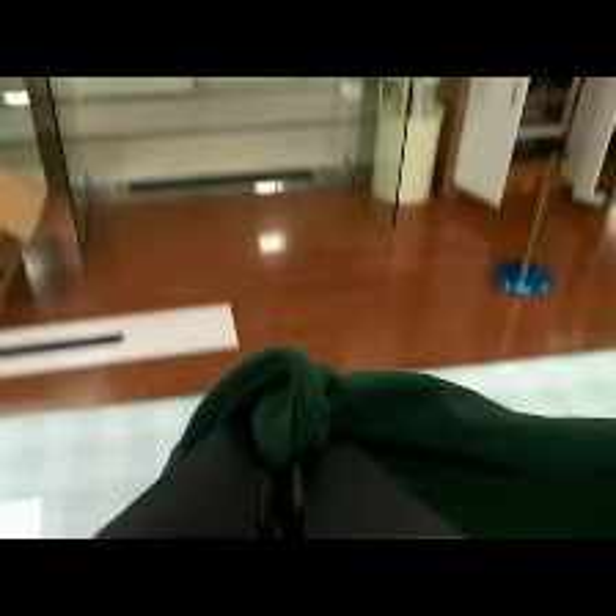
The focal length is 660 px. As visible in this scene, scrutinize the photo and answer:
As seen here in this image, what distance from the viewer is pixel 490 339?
2146 mm

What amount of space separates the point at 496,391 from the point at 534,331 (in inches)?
50.49

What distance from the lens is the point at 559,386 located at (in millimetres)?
1019

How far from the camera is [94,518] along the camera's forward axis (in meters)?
0.828

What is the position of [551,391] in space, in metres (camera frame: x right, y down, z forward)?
(0.404, 0.112, 1.008)

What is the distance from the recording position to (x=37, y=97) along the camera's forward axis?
2.129 meters

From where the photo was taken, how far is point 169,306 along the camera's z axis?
226.3cm

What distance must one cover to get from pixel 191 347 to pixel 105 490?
1.237 metres

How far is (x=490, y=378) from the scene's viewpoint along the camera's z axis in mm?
1032

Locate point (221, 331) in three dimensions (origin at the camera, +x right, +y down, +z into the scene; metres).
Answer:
(-0.213, 0.041, 2.157)

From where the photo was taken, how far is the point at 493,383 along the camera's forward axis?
1022mm

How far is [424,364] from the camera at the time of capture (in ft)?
6.675

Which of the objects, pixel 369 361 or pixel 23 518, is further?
pixel 369 361

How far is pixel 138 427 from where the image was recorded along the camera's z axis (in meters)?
0.949

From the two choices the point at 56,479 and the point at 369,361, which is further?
the point at 369,361

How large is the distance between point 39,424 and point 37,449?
4.9 cm

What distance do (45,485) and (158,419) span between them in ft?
0.579

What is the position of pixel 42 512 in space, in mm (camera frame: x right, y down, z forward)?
(-308, 245, 832)

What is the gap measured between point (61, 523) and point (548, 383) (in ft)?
2.396
